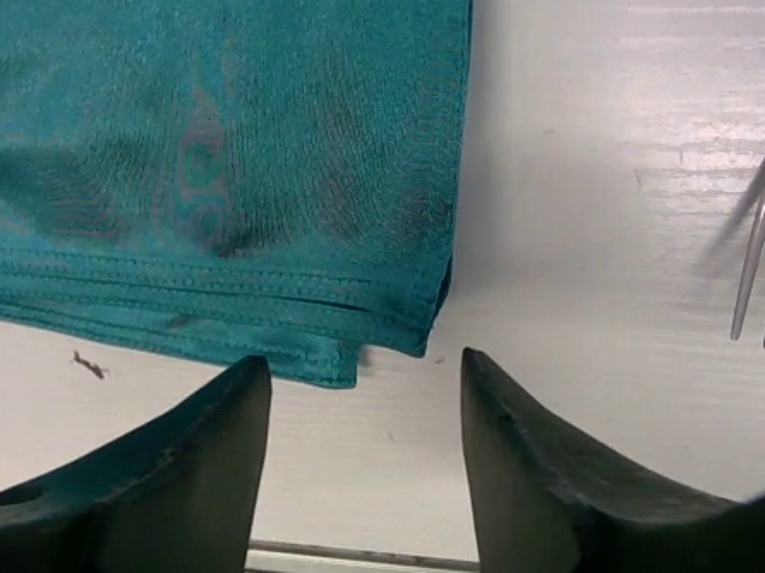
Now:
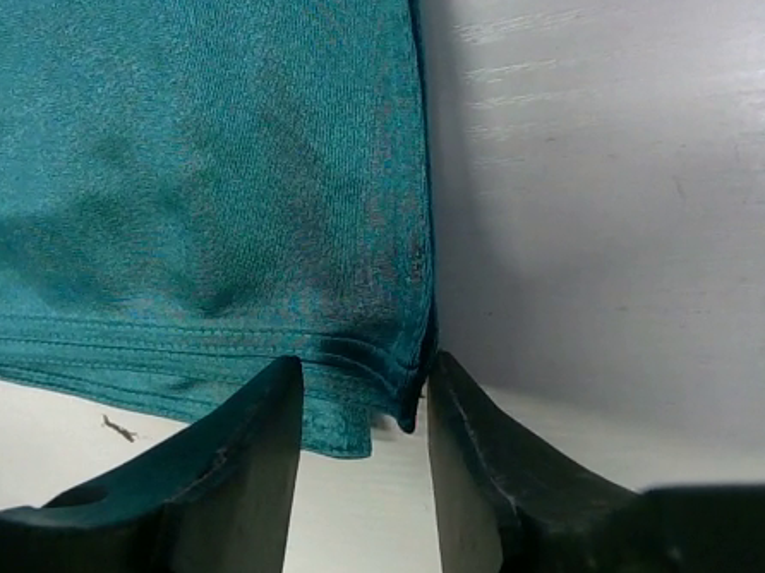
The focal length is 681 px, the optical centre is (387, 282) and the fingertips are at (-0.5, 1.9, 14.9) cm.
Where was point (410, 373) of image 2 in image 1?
[430, 306]
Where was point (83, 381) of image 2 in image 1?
[63, 315]
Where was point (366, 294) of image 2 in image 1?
[385, 243]
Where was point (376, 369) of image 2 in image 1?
[388, 306]
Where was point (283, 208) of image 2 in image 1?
[316, 165]
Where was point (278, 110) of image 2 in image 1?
[329, 81]
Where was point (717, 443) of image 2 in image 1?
[641, 375]
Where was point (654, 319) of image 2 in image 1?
[605, 278]
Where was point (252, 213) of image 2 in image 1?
[285, 166]
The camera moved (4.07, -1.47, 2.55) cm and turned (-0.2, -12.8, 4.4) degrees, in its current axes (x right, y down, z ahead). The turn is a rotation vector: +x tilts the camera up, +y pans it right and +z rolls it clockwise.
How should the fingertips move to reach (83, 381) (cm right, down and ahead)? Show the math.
Same point in image 1: (63, 315)
Lens distortion: small
With the camera's turn undone = (63, 315) rotated by (0.2, 12.8, -4.4) degrees = (237, 328)
Parallax in x = 237 - 83 = 154 px
Pixels from centre = 237 - 387 = -150 px
Depth = (focal length * move right - pixels from centre * move ahead) / parallax = (681 * 4.07 - (-150) * 2.55) / 154 = (2771.67 - (-382.5)) / 154 = 3154.17 / 154 = 20.5 cm
Right of the camera = (x - centre x) * depth / focal length = (83 - 387) * 20.5 / 681 = -9.2 cm
Down from the camera = (y - centre y) * depth / focal length = (381 - 282) * 20.5 / 681 = 3.0 cm
From the fingertips = (right, down, depth) - fingertips = (-9.2, 3.0, 20.5) - (-0.5, 1.9, 14.9) = (-8.7, 1.1, 5.6) cm
Between the fingers? no
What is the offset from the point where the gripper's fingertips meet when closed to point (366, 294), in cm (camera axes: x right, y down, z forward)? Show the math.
Same point in image 1: (385, 243)
Lens distortion: small
With the camera's turn undone = (385, 243) rotated by (0.2, 12.8, -4.4) degrees = (536, 234)
Parallax in x = 536 - 366 = 170 px
Pixels from centre = 536 - 387 = 149 px
Depth = (focal length * move right - pixels from centre * move ahead) / parallax = (681 * 4.07 - 149 * 2.55) / 170 = (2771.67 - 379.95) / 170 = 2391.72 / 170 = 14.1 cm
Right of the camera = (x - centre x) * depth / focal length = (366 - 387) * 14.1 / 681 = -0.4 cm
Down from the camera = (y - centre y) * depth / focal length = (294 - 282) * 14.1 / 681 = 0.2 cm
From the fingertips = (right, down, depth) - fingertips = (-0.4, 0.2, 14.1) - (-0.5, 1.9, 14.9) = (0.1, -1.7, -0.8) cm
Between the fingers? maybe
